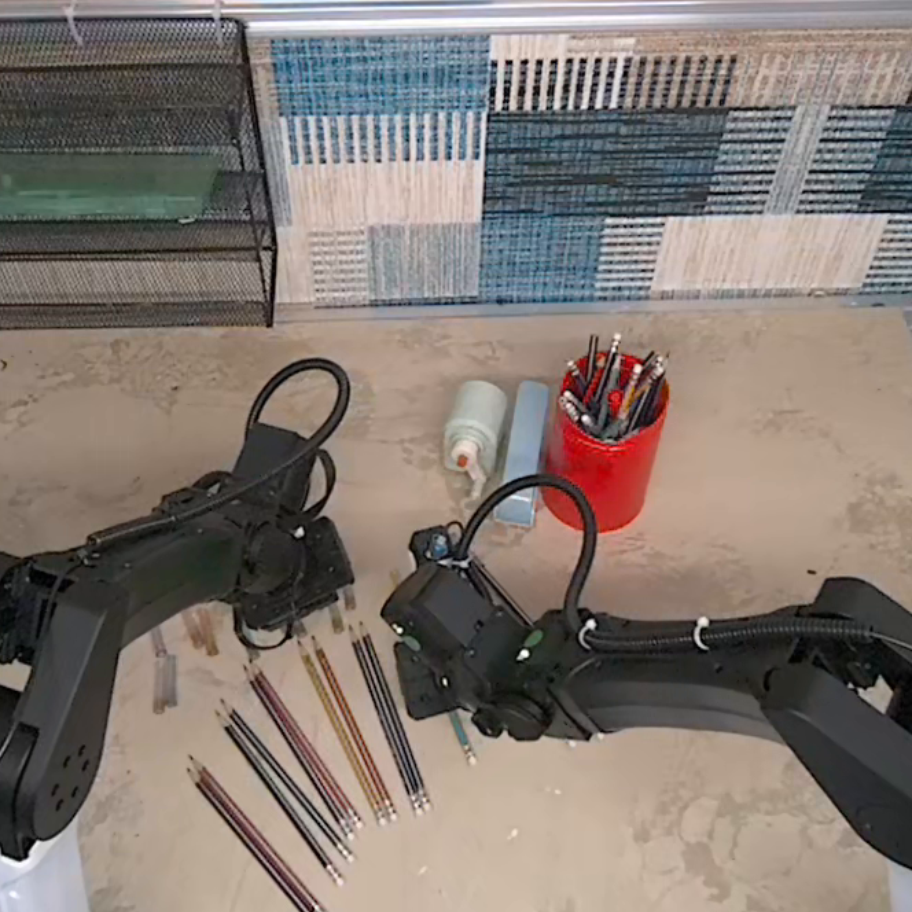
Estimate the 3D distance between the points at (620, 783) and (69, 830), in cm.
50.3
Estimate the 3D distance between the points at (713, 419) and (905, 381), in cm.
23.9
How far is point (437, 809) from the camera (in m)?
0.863
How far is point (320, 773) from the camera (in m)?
0.882
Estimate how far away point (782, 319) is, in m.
1.231
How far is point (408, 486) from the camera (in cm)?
108.8
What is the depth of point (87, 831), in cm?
86.0
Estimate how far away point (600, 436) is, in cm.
94.8
